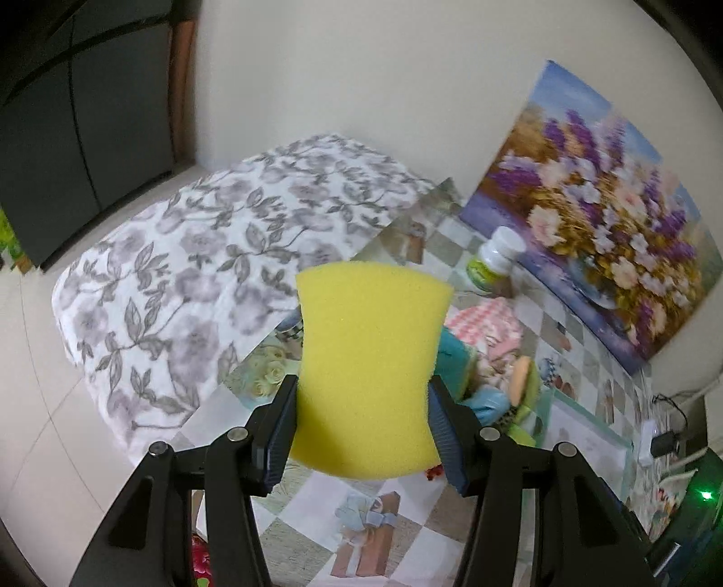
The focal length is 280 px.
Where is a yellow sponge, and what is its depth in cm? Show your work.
Location: (373, 319)
Edge pixels: (300, 368), (432, 372)
Size in pixels = √((432 - 300)² + (372 - 368)²) = 132 px
Real size ≈ 5.7 cm
Depth = focal length × real size / size in pixels = 280 × 5.7 / 132 = 12.1 cm
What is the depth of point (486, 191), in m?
0.452
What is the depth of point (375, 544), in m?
0.191
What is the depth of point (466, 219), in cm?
50.1
